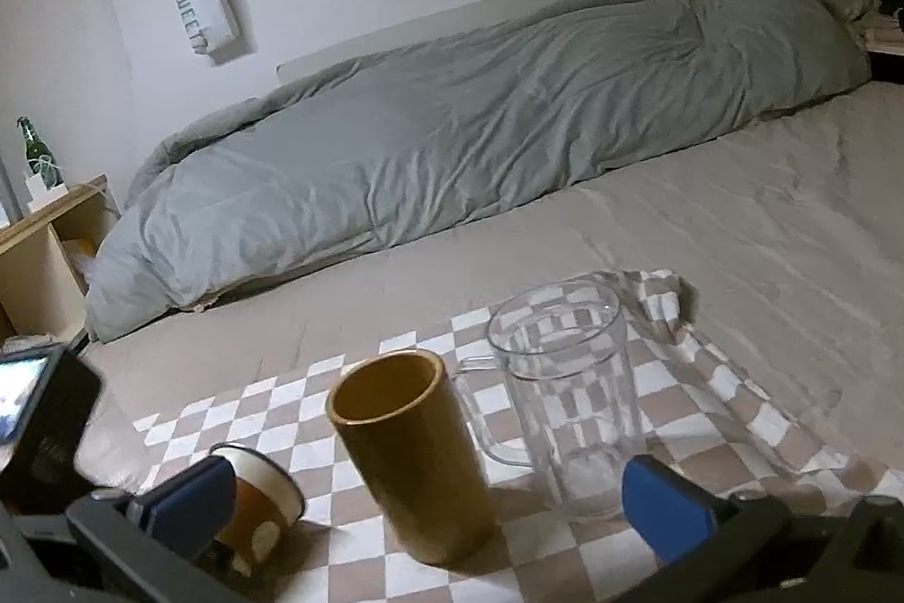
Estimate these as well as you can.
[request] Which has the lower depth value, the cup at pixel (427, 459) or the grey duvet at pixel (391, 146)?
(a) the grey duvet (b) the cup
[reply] (b) the cup
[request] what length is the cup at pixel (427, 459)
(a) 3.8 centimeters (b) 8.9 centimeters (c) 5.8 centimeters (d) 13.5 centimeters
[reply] (d) 13.5 centimeters
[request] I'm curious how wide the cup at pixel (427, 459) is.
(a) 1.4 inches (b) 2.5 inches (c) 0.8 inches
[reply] (b) 2.5 inches
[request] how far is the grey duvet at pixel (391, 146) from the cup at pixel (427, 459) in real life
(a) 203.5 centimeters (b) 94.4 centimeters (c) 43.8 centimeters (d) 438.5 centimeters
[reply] (b) 94.4 centimeters
